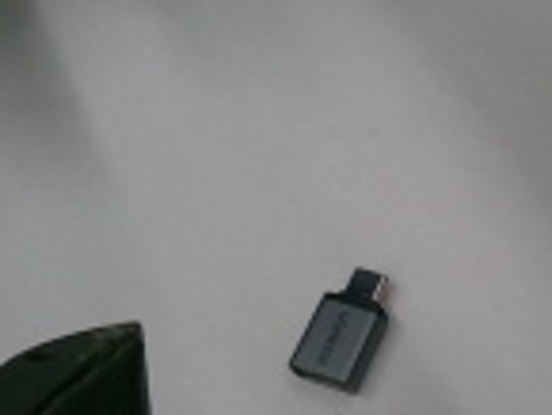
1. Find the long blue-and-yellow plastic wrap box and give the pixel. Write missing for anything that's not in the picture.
missing
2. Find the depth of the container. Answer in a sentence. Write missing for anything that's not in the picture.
missing
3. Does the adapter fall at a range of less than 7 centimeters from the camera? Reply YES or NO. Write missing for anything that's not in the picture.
NO.
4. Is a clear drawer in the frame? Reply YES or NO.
NO.
